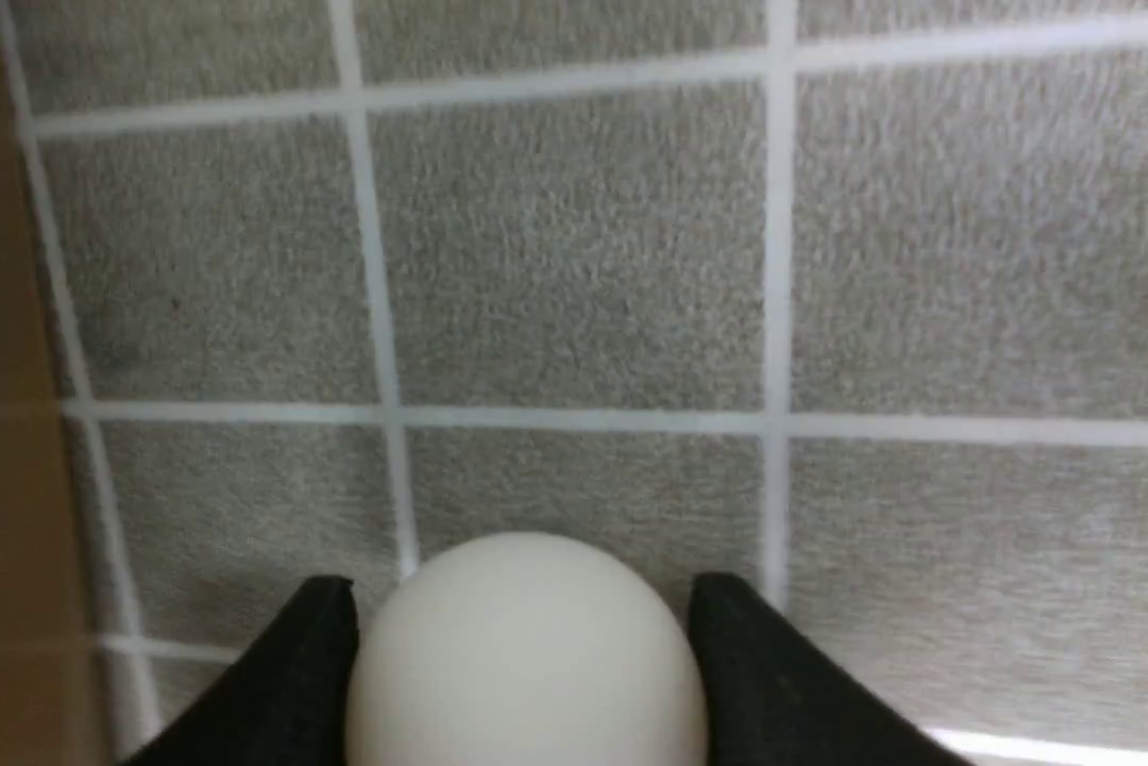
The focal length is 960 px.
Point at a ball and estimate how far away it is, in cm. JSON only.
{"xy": [526, 668], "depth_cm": 9.1}
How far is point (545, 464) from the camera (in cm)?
12.1
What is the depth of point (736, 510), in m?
0.115
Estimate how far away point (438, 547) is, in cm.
13.0
